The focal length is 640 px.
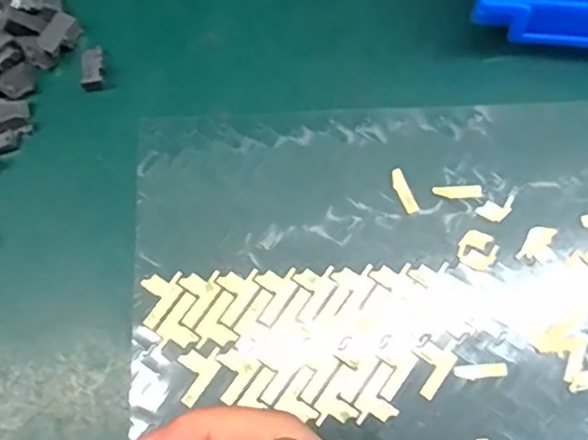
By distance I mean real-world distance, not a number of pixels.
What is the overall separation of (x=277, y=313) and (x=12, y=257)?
0.408ft

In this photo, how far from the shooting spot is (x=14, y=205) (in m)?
0.30

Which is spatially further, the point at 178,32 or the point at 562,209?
the point at 178,32

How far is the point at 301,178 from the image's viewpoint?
29.1cm

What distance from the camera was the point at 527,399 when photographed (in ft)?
0.86

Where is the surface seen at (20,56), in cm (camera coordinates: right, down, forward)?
(-12.9, -7.7, 31.0)

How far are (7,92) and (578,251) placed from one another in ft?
0.88

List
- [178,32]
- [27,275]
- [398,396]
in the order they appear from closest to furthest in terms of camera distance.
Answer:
[398,396] → [27,275] → [178,32]

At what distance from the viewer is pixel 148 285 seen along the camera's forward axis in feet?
0.92

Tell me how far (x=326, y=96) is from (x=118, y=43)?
0.11 meters

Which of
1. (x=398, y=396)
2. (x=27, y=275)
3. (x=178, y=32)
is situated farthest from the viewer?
(x=178, y=32)

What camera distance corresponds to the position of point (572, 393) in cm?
26.0

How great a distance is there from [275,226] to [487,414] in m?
0.12

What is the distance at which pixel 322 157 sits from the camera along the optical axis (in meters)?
0.29

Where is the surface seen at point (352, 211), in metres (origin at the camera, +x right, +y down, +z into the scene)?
(0.026, -0.003, 0.285)

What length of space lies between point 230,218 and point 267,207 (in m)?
0.02

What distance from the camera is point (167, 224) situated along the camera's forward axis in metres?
0.29

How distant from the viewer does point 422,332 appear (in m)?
0.27

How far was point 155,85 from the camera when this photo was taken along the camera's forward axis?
0.31 m

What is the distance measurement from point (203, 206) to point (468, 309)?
0.411 feet

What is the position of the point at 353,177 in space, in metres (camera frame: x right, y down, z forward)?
(0.027, -0.019, 0.290)

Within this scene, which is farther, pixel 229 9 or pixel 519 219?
pixel 229 9
